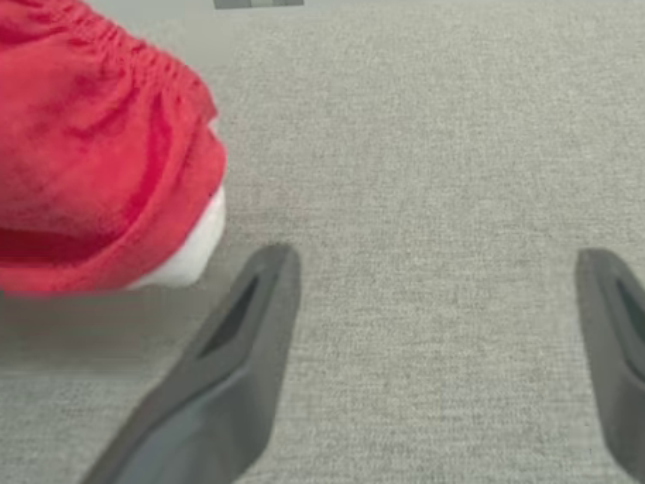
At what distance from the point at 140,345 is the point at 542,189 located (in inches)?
5.76

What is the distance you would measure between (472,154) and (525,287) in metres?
0.073

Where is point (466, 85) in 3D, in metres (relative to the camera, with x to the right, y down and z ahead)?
(0.066, -0.072, 0.310)

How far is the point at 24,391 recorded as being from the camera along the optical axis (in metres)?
0.210

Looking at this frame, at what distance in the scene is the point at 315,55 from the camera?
351mm

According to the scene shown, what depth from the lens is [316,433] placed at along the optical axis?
187 mm

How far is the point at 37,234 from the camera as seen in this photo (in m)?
0.179

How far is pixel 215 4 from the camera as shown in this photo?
0.741m

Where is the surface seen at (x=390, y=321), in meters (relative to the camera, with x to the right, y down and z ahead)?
(0.021, 0.024, 0.211)

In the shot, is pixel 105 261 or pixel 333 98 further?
pixel 333 98

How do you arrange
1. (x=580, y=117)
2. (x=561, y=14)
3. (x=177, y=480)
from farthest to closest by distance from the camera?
(x=561, y=14), (x=580, y=117), (x=177, y=480)

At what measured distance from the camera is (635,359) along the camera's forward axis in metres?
0.080

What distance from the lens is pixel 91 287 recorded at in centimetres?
18.2

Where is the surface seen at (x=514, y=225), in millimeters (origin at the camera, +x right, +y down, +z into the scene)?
(67, -6, 235)

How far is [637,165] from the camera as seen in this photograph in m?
0.253

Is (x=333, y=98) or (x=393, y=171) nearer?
(x=393, y=171)

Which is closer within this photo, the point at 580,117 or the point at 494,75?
the point at 580,117

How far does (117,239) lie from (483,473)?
0.352 feet

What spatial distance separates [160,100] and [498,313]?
114mm

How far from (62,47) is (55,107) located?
0.052 ft

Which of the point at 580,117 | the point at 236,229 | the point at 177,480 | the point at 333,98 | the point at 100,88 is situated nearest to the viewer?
the point at 177,480

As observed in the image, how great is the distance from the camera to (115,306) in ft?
0.752
